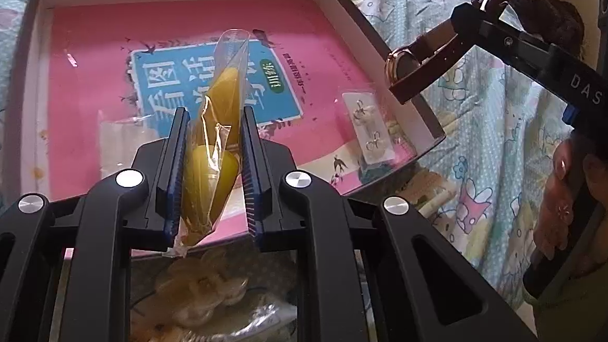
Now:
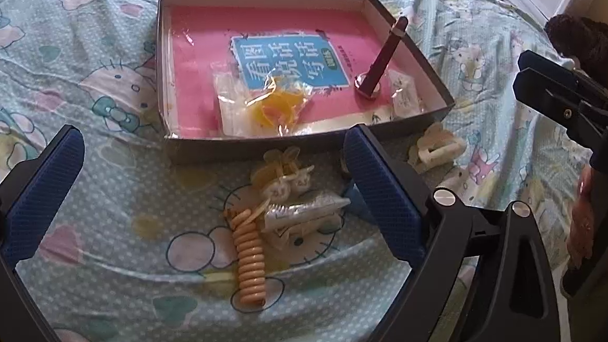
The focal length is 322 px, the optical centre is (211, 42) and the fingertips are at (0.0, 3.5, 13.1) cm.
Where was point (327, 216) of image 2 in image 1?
[269, 336]
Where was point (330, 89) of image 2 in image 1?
[273, 125]
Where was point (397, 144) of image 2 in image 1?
[368, 199]
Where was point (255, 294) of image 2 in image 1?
out of view
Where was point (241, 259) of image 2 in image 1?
out of view
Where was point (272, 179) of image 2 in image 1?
[185, 299]
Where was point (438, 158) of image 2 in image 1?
[426, 216]
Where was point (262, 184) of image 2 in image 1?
[172, 301]
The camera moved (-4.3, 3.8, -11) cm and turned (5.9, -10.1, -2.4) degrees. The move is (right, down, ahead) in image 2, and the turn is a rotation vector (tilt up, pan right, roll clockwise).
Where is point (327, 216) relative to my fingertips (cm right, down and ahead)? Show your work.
In image 1: (269, 336)
Lens distortion: too large to triangulate
Depth by eye ≈ 19.8 cm
Right of the camera ≈ 8.4 cm
Down from the camera ≈ 12.6 cm
From the fingertips = (right, down, depth) − fingertips = (8.4, 12.6, 19.8) − (0.0, 3.5, 13.1) = (8.4, 9.1, 6.7) cm
Between the fingers? no
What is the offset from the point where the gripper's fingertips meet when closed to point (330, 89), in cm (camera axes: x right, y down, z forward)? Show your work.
In image 1: (273, 125)
Lens distortion: small
Corrected for the turn = (273, 125) rotated by (-5.9, 10.1, 2.4) degrees = (333, 171)
Disparity in y = 171 − 89 = 82 px
Pixels from centre = 171 − 42 = 129 px
Depth = (focal length × move down − pixels from centre × move ahead) ÷ disparity = (322 × 3.8 − 129 × (-11)) ÷ 82 = (1223.6 − (-1419)) ÷ 82 = 2642.6 ÷ 82 = 32.2 cm
Right of the camera ≈ 12.5 cm
Down from the camera ≈ 4.9 cm
From the fingertips = (right, down, depth) − fingertips = (12.5, 4.9, 32.2) − (0.0, 3.5, 13.1) = (12.5, 1.4, 19.1) cm
Between the fingers? no
